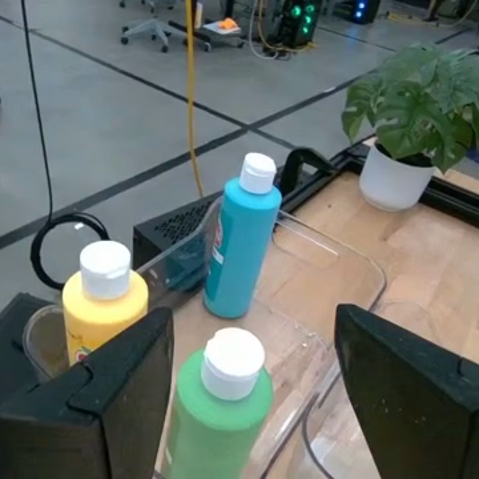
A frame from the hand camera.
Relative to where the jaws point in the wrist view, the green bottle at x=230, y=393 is 7.7cm down.
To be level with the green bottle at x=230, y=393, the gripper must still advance 6.6cm.
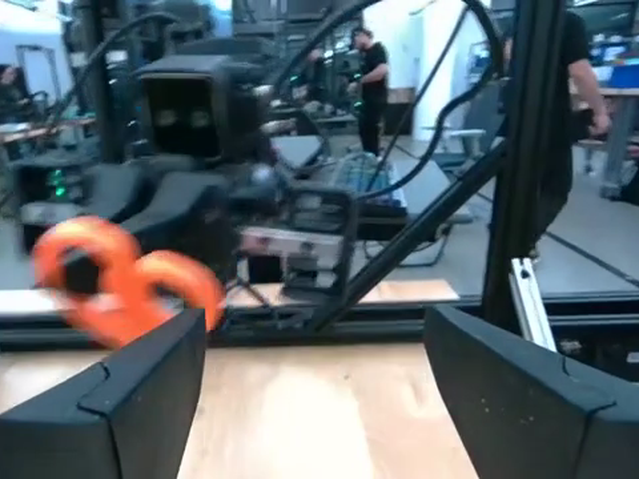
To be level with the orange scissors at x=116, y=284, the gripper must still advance 2.0cm.
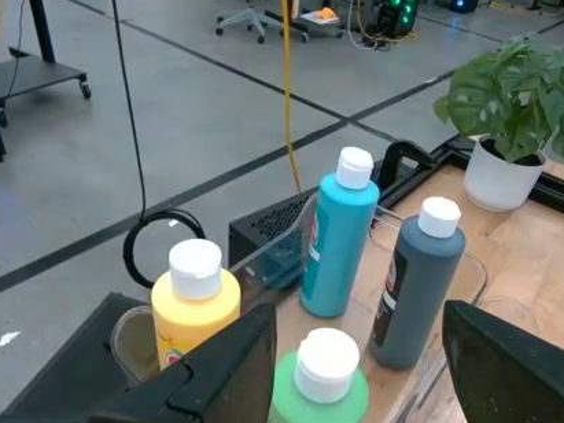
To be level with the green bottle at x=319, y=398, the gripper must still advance 6.9cm.
